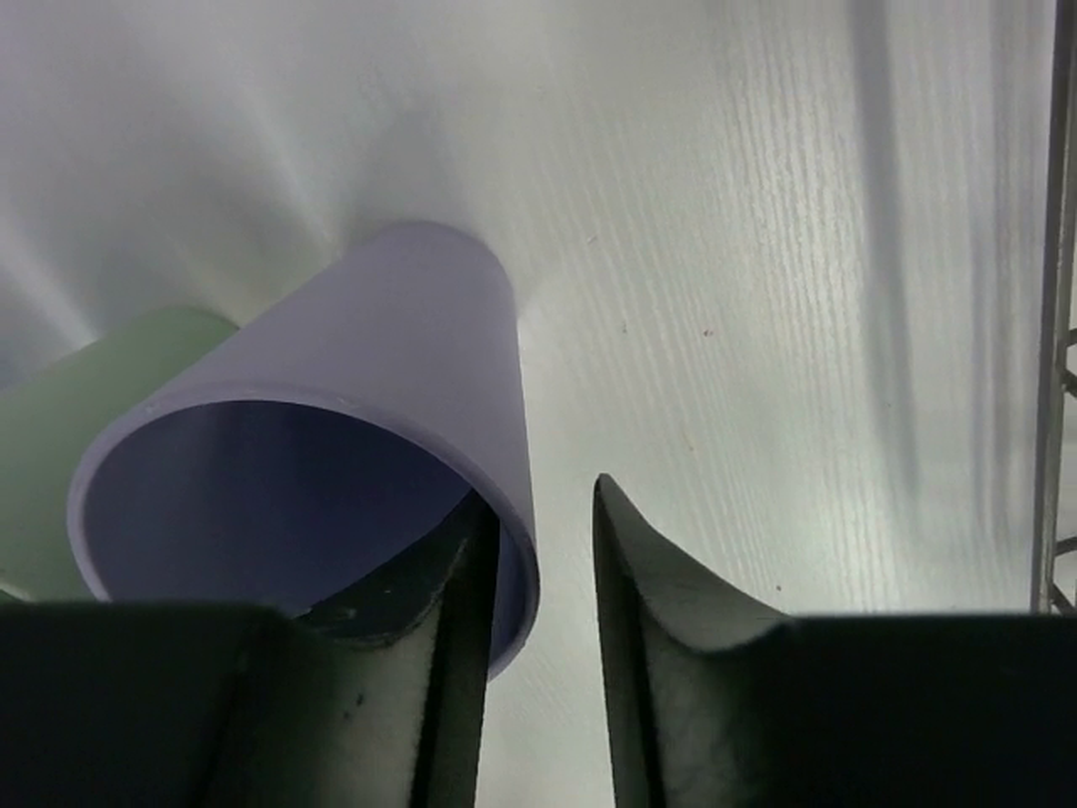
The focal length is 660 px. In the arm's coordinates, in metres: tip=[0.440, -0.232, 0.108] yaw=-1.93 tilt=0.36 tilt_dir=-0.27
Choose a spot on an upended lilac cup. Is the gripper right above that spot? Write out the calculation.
Upended lilac cup: at (330, 433)
Spot straight below the gripper: (540, 488)
Error right in the picture ≈ -0.066 m
Error up in the picture ≈ -0.017 m, ignoring height (the point only appears above the landing spot because of the viewpoint)
Picture right, in the arm's axes = (cos(yaw), sin(yaw)) = (cos(-1.93), sin(-1.93)) = (-0.352, -0.936)
Picture up, in the arm's axes = (-sin(yaw), cos(yaw)) = (0.936, -0.352)
Move = error right · picture right + error up · picture up = -0.066 · (-0.352, -0.936) + (-0.017) · (0.936, -0.352) = (0.007, 0.068) m
Goal = tip + move = (0.440, -0.232) + (0.007, 0.068) = (0.447, -0.164) m
Distance to move = √(0.007² + 0.068²) = 0.068 m
Lined up (within 0.02 m)? 0.068 ≥ 0.02, so no
